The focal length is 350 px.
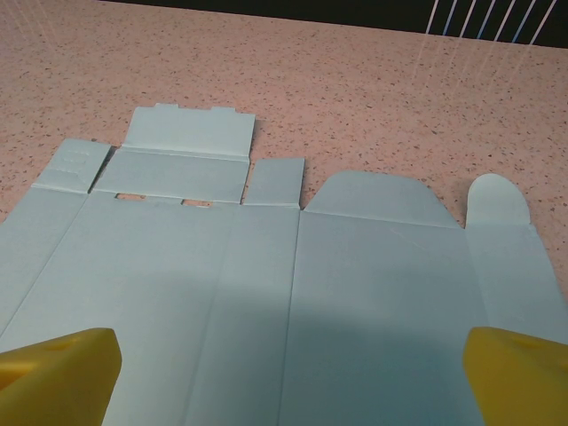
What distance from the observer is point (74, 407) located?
0.250 feet

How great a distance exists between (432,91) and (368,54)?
0.084 m

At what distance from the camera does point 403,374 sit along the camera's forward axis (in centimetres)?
16.0

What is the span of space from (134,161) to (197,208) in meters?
0.067

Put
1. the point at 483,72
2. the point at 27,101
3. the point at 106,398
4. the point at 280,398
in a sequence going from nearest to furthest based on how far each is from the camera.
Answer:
the point at 106,398
the point at 280,398
the point at 27,101
the point at 483,72

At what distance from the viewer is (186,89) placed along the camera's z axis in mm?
311

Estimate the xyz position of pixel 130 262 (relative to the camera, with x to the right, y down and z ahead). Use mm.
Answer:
(-88, 26, 197)

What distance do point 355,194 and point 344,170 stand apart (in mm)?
24

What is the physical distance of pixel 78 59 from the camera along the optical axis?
343 millimetres

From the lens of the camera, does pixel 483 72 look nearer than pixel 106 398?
No

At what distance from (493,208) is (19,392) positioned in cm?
23.3

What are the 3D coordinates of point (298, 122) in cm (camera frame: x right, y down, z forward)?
(1.1, -7.6, 28.1)

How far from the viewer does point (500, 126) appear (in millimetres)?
282

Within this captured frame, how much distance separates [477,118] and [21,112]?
15.01 inches

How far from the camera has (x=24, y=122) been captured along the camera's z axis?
0.278m

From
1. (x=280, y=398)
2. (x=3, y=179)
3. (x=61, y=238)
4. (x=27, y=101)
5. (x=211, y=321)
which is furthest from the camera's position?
(x=27, y=101)

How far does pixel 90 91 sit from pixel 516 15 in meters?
0.429

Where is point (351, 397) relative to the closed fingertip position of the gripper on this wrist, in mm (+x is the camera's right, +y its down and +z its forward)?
(28, 46, 61)

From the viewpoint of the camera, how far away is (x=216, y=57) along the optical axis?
1.142 ft

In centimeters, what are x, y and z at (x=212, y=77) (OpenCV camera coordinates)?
(-6.8, -13.0, 32.4)

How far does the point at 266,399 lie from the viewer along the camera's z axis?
15.3 centimetres

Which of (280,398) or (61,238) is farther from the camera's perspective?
(61,238)

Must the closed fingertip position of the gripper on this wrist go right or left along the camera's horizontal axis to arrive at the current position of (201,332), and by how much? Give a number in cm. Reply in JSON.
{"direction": "left", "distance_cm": 4.3}

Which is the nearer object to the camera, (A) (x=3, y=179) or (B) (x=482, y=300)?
(B) (x=482, y=300)

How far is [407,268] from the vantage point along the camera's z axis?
0.641ft

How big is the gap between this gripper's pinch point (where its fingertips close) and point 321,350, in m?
0.081

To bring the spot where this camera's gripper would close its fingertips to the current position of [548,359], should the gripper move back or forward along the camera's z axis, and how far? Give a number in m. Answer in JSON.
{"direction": "back", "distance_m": 0.023}
